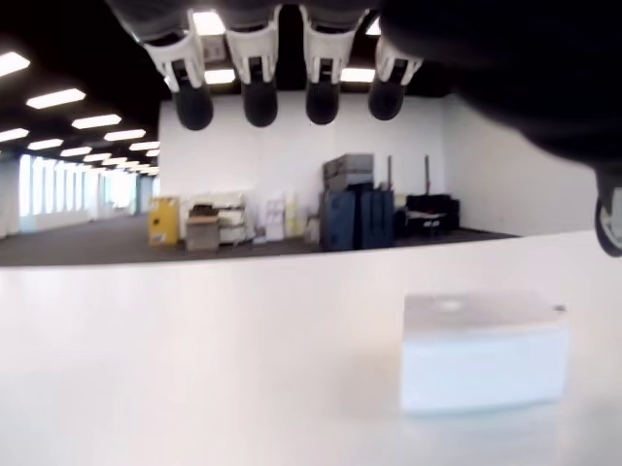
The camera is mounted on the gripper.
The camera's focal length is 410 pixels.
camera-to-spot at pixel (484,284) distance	12 in.
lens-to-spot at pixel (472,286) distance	12 in.
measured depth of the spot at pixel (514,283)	12 in.
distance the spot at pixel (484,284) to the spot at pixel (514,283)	1 in.
